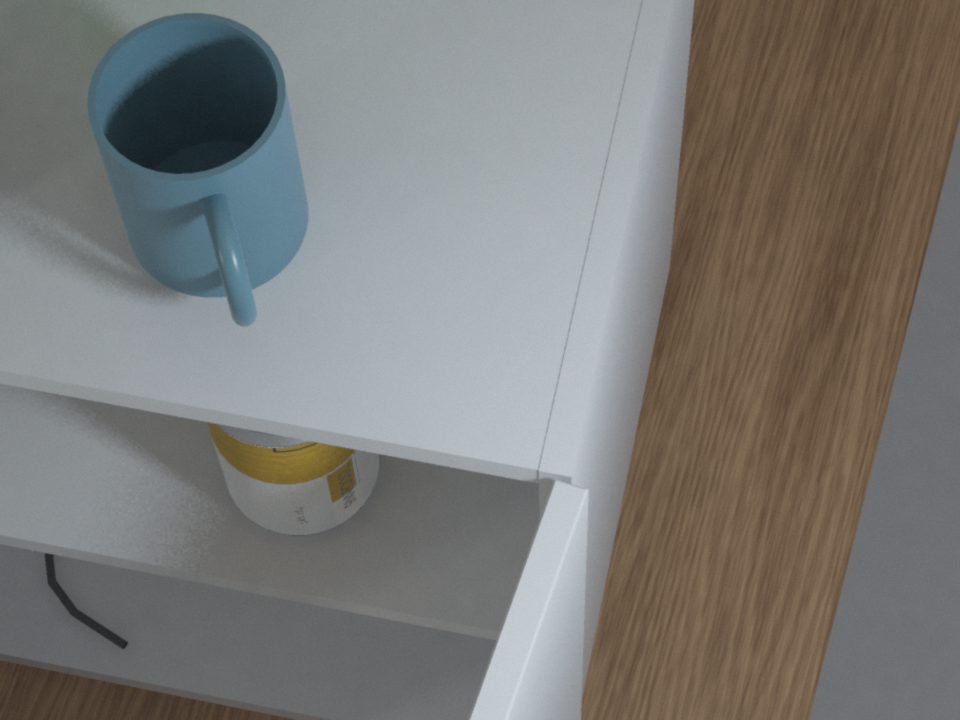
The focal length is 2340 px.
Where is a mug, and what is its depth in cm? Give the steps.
Location: (194, 123)
Edge pixels: (160, 18), (255, 305)
Apparent size = sqrt((255 - 160)**2 + (305 - 18)**2) = 302 px
Actual size ~ 11.6 cm
Distance from the camera = focal length * actual size / apparent size = 2340 * 11.6 / 302 = 89.9 cm
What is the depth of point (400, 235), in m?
0.95
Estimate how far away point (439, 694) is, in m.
1.27
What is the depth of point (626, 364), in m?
1.13
